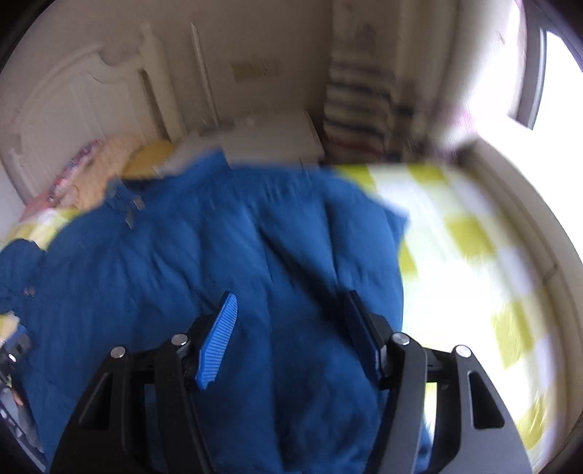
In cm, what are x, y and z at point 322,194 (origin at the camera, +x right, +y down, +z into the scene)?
(2.7, -4.0, 19.0)

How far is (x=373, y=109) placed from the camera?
0.507 m

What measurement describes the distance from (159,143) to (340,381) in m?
1.052

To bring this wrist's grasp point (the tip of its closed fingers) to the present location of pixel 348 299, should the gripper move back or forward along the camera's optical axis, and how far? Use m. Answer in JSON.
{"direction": "back", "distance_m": 0.022}

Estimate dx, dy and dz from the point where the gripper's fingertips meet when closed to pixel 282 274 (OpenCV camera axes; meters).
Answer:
(-0.006, -0.016, 0.011)

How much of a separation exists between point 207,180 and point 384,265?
0.201 m

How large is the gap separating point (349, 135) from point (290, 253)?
572 millimetres

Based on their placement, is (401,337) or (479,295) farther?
(479,295)

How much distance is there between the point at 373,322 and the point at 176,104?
3.392 ft

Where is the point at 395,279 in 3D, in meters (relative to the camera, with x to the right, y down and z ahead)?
(0.067, 0.024, 0.132)

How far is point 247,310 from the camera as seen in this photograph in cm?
12.9

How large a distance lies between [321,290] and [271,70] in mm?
889

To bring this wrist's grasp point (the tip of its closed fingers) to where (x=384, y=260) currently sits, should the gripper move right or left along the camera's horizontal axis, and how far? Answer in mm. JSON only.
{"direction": "right", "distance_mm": 59}

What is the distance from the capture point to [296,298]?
0.429 ft

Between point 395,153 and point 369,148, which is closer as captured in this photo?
point 395,153

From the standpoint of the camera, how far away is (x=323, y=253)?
0.452 ft

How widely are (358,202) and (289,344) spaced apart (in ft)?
0.400

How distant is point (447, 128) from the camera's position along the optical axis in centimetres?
20.6

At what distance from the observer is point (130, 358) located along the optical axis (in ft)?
0.199

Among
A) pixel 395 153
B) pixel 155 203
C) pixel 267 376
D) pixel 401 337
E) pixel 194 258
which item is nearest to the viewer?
pixel 401 337

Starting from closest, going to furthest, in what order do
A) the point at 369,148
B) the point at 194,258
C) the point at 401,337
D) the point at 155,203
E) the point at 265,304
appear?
the point at 401,337
the point at 265,304
the point at 194,258
the point at 155,203
the point at 369,148

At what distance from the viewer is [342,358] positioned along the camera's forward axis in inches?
3.99

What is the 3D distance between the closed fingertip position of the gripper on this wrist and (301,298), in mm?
6

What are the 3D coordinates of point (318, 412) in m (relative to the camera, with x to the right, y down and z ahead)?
(0.013, 0.082, 0.086)

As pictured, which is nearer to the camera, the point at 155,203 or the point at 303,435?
the point at 303,435

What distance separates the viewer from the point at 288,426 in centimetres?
8.3

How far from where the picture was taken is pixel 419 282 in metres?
0.161
